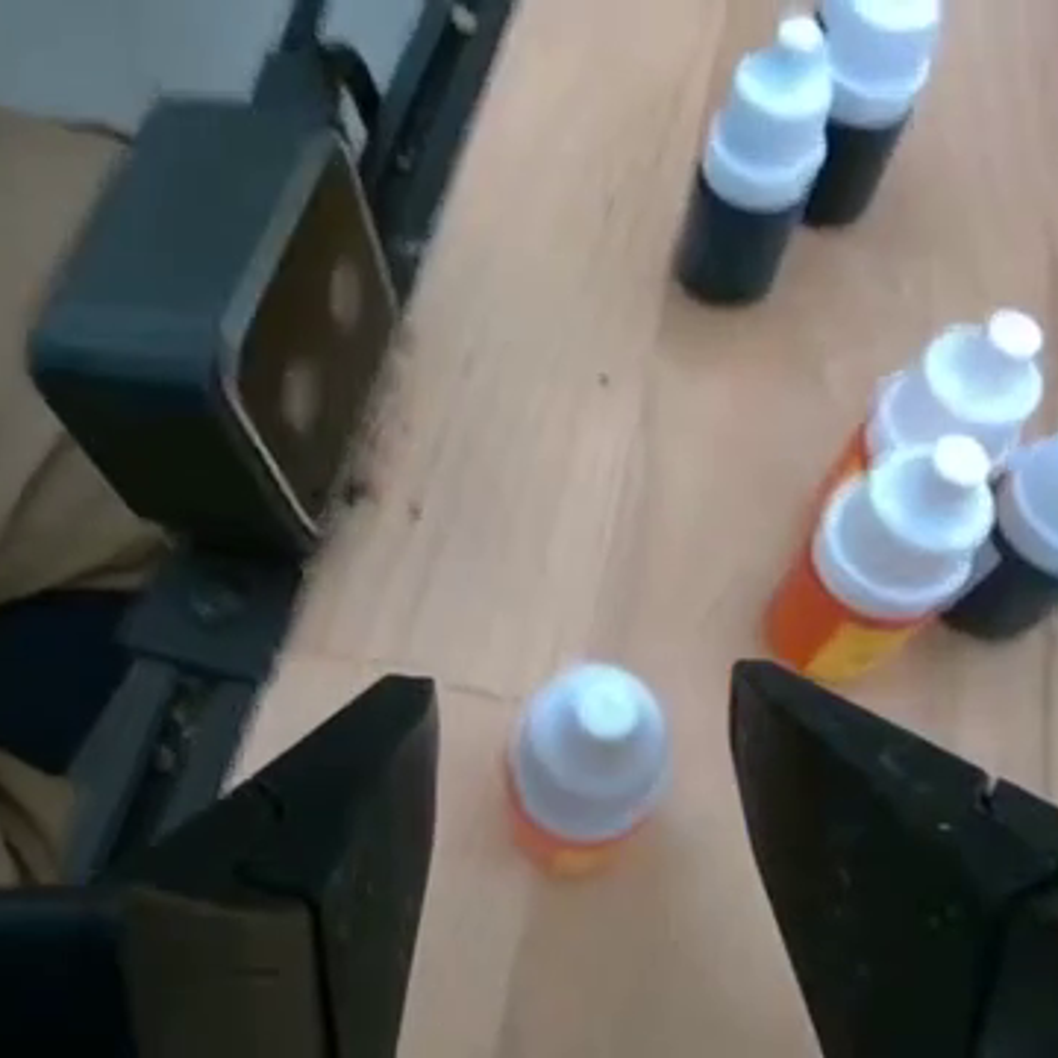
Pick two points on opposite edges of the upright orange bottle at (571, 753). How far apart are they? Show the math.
Physical size ≈ 1.7 cm
Edges: (523, 705), (639, 821)
Size in pixels = √((639 - 523)² + (821 - 705)²) = 164 px
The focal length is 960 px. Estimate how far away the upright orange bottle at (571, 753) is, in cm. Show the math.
Distance = focal length · physical size / size in pixels = 960 · 1.7 / 164 = 10.0 cm
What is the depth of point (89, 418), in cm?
11.5
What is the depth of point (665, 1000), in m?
0.12
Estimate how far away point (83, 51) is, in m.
1.40
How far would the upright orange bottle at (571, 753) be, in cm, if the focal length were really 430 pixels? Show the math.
Distance = focal length · physical size / size in pixels = 430 · 1.7 / 164 = 4.5 cm
